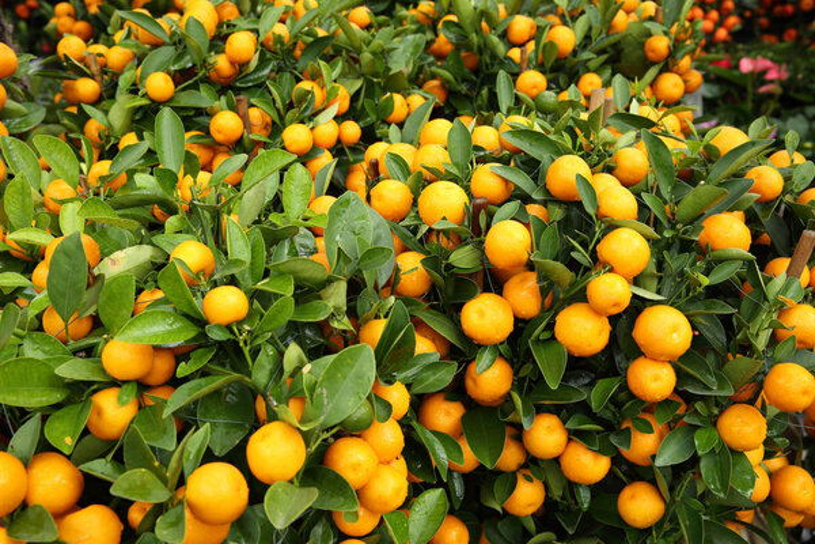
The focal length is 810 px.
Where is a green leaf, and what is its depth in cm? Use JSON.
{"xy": [341, 386], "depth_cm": 53.4}
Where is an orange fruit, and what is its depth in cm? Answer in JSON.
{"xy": [53, 483], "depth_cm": 51.9}
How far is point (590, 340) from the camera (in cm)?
60.1
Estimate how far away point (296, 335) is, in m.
0.618
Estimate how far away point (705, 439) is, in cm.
63.1
